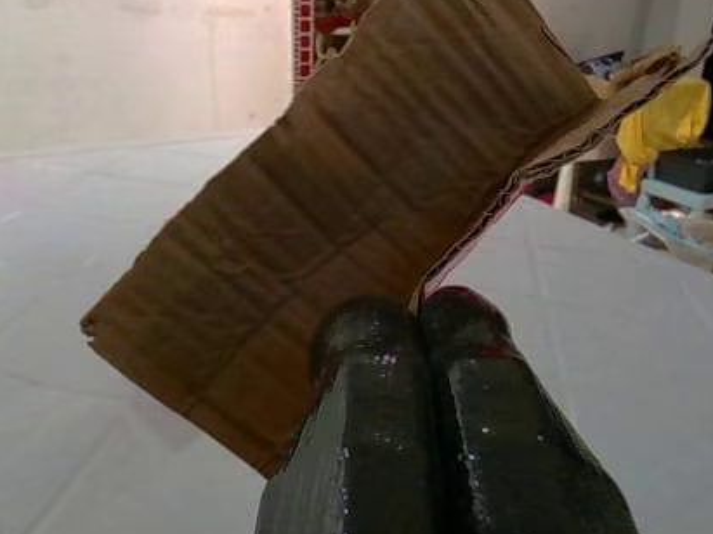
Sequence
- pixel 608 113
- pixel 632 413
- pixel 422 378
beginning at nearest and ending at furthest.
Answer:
1. pixel 422 378
2. pixel 608 113
3. pixel 632 413

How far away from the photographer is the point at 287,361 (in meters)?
0.143

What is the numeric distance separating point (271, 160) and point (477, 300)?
0.059 m

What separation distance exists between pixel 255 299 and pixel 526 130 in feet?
0.214

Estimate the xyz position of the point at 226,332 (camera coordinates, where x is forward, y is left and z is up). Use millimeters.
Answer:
(140, 26, -13)

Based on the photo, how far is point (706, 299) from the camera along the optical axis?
1.640ft

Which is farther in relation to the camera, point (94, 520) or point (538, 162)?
point (94, 520)

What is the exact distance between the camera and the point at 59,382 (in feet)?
1.212

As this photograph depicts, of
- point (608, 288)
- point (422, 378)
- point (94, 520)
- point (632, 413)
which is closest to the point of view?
point (422, 378)

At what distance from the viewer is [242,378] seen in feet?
0.463

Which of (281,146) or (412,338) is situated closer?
(412,338)

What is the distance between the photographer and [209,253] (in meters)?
0.139

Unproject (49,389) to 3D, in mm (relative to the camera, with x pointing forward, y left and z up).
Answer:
(362, 158, -63)

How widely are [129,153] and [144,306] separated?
29.76 inches

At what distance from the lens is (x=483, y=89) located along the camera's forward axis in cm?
14.1

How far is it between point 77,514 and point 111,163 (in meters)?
0.595

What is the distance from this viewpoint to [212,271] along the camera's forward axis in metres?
0.139

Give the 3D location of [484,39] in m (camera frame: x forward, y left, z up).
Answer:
(0.139, -0.025, 0.045)

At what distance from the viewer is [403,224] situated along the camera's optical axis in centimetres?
14.5

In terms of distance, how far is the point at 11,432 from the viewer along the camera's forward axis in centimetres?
32.7

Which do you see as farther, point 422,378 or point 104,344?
point 104,344

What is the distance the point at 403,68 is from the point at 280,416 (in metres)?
0.074
